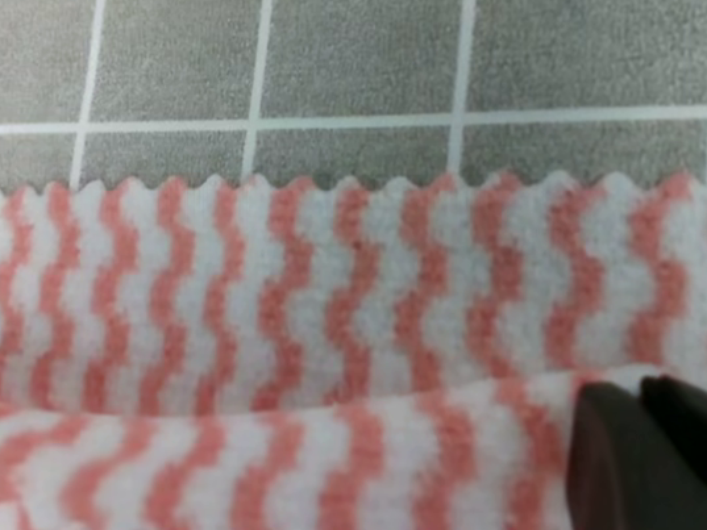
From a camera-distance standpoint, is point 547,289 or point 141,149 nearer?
point 547,289

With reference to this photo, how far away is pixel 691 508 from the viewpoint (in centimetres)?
7.9

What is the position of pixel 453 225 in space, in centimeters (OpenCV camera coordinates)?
(2.0, -0.8, 16.1)

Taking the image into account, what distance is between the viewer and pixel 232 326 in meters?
0.173

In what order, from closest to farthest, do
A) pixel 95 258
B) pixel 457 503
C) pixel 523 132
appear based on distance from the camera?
pixel 457 503 → pixel 523 132 → pixel 95 258

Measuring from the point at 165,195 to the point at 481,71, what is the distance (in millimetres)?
76

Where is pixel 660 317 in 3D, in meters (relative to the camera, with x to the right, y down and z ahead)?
(0.054, 0.009, 0.145)

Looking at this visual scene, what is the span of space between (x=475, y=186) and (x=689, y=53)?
1.77 inches

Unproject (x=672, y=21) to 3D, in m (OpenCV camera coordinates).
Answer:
(0.059, -0.045, 0.154)

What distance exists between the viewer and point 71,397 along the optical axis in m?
0.183

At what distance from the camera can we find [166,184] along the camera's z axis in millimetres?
185

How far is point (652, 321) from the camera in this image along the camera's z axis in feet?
0.478

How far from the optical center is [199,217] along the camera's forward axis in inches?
7.12

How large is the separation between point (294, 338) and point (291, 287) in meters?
0.011

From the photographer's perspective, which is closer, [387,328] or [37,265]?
[387,328]

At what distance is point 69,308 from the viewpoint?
0.187 meters

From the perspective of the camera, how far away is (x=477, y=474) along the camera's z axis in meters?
0.137

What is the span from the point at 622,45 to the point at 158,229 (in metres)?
0.105

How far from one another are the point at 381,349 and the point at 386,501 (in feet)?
0.104

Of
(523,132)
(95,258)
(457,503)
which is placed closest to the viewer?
(457,503)

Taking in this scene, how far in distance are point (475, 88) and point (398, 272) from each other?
0.041 meters

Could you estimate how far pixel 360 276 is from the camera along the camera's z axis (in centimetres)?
16.6

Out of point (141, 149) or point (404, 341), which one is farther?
point (141, 149)
